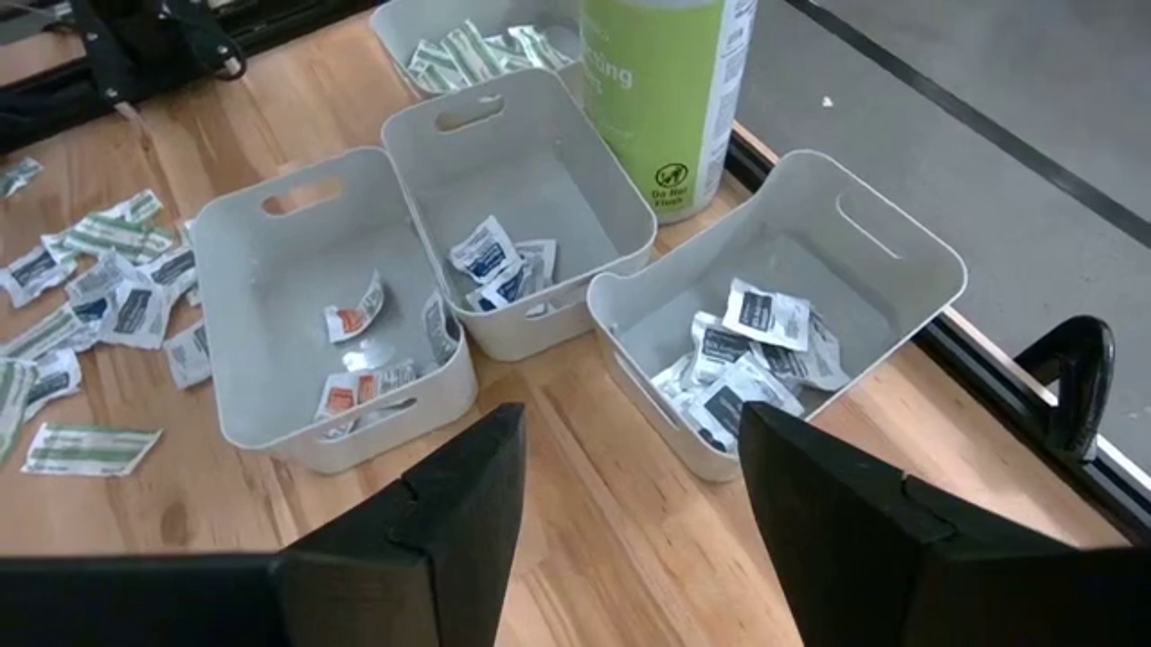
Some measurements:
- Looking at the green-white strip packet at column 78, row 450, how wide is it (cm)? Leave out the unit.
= 3.4
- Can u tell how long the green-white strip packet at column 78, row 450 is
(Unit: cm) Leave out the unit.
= 8.3
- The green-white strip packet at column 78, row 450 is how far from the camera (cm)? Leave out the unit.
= 38.9
